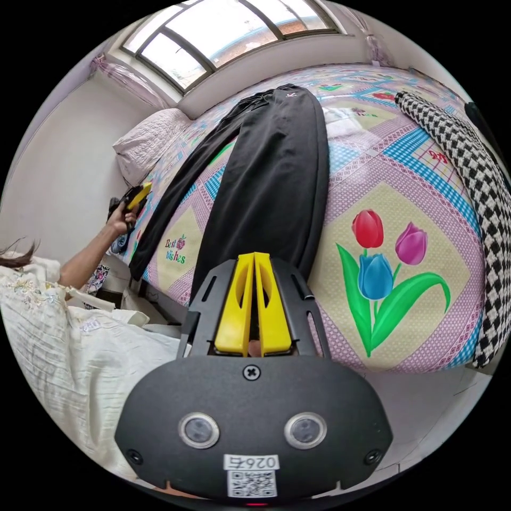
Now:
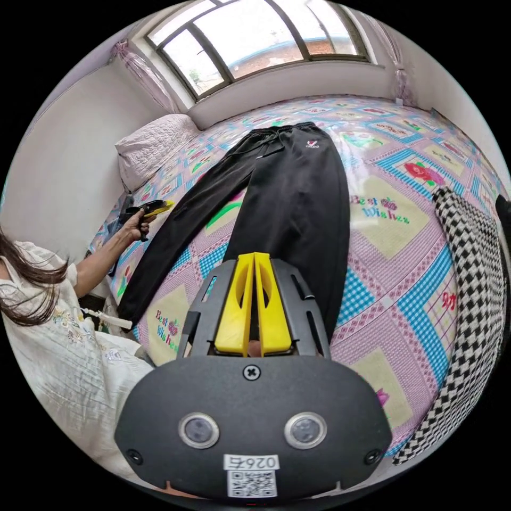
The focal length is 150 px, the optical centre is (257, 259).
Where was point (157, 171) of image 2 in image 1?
[157, 161]
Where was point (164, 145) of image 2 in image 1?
[160, 137]
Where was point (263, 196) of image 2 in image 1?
[254, 130]
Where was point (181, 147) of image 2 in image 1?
[176, 137]
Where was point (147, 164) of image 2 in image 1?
[147, 157]
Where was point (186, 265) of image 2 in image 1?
[192, 194]
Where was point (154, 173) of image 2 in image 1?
[155, 164]
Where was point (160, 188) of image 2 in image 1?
[163, 169]
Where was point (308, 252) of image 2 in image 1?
[295, 142]
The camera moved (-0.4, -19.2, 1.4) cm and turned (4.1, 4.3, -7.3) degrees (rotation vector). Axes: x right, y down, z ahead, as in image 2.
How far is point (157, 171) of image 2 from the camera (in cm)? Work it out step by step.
Match in image 1: (157, 161)
Lens distortion: too large to triangulate
Depth by eye ≈ 120.6 cm
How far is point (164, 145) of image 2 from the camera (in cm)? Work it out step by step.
Match in image 1: (160, 137)
Lens distortion: too large to triangulate
Depth by eye ≈ 114.1 cm
